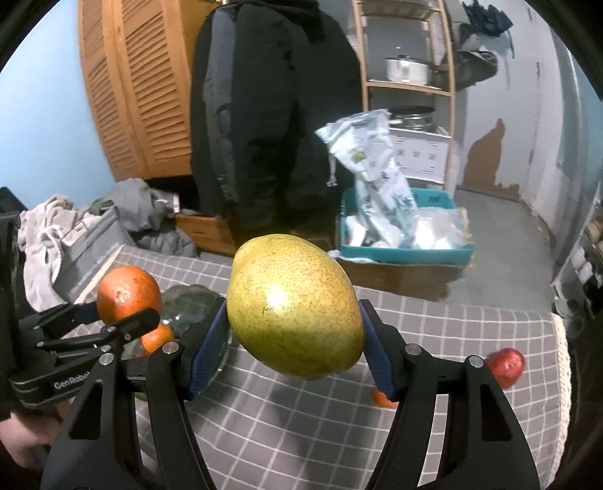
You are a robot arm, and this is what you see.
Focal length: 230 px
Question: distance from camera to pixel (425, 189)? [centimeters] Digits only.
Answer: 63.5

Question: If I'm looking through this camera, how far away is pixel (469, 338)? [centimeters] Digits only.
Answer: 28.0

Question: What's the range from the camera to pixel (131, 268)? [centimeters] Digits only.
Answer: 16.4

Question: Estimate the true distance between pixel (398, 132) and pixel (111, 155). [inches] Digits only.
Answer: 51.5

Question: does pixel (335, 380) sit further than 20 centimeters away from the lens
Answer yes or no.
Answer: yes

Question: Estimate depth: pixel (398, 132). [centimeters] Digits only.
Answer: 58.8

